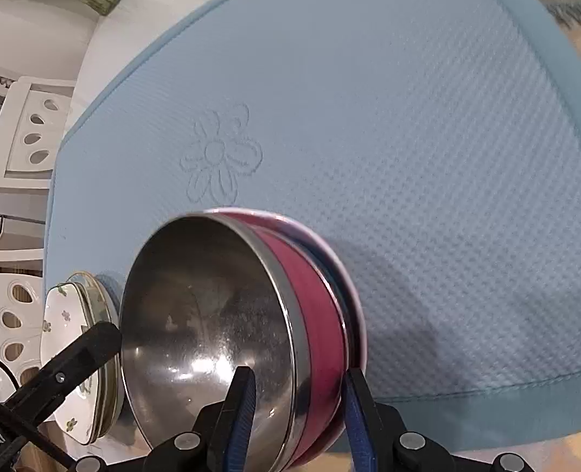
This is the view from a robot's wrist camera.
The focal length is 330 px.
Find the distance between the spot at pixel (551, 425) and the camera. 111 mm.
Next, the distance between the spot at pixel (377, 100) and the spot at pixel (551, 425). 216 mm.
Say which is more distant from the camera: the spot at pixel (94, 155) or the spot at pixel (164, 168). The spot at pixel (94, 155).
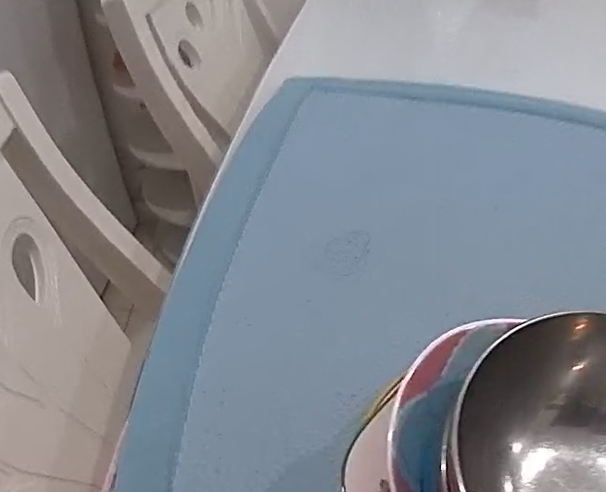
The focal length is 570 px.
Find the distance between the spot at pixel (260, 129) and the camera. 485 mm.
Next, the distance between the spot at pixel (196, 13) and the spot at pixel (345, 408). 501 mm.
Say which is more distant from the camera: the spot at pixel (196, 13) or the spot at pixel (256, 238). The spot at pixel (196, 13).
